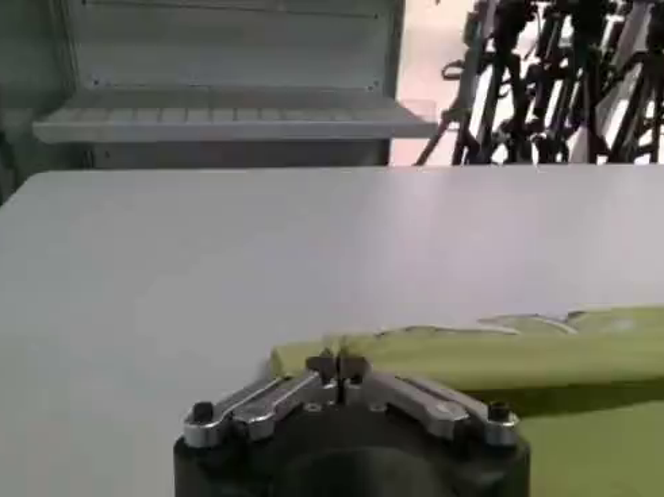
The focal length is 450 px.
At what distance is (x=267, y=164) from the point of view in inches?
54.36

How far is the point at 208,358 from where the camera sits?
27.0 centimetres

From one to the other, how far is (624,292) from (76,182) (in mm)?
558

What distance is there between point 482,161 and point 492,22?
372mm

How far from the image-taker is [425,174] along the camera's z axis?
1.976 ft

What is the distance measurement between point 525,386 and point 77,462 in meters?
0.225

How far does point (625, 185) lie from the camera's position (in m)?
0.621

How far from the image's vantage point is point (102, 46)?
1.149m

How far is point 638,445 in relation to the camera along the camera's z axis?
9.01 inches

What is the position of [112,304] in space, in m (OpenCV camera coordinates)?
(-0.156, 0.040, 0.308)

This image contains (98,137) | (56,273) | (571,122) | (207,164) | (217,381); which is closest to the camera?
(217,381)

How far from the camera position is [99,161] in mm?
1249

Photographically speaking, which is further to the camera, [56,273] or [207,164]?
[207,164]

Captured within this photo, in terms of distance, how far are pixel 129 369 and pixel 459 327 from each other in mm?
218

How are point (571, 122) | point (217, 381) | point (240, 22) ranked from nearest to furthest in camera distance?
point (217, 381) < point (240, 22) < point (571, 122)

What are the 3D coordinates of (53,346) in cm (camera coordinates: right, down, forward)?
(-17.4, 6.1, 26.7)

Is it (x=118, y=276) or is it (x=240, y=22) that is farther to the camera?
(x=240, y=22)

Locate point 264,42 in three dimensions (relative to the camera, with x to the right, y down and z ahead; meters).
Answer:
(-0.192, -0.580, 1.251)

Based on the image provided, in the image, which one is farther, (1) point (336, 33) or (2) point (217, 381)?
(1) point (336, 33)

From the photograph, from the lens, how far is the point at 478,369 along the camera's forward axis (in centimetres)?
23.0

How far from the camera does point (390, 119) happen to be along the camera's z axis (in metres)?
1.110

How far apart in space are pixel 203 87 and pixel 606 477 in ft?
4.233

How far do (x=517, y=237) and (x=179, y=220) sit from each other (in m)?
0.336
